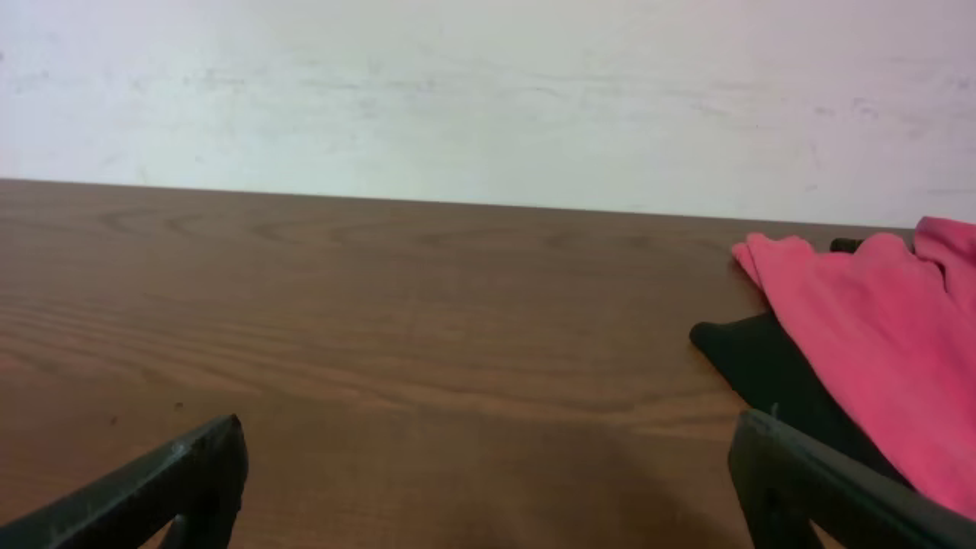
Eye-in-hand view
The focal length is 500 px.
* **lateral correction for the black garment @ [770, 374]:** 0.20 m right
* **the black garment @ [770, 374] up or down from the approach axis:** down
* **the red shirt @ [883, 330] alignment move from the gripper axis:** 0.31 m right, 0.13 m down
